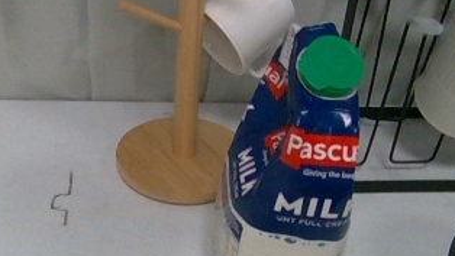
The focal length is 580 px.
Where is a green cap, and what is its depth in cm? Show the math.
Pixel: (331, 65)
Edges: (308, 44), (354, 90)
Size in pixels = sqrt((354 - 308)^2 + (90 - 44)^2) = 65 px
True size: about 3.1 cm
Depth = focal length * true size / size in pixels = 580 * 3.1 / 65 = 27.7 cm
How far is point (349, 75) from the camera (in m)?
0.28
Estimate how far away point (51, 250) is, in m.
0.45
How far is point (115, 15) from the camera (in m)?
0.56
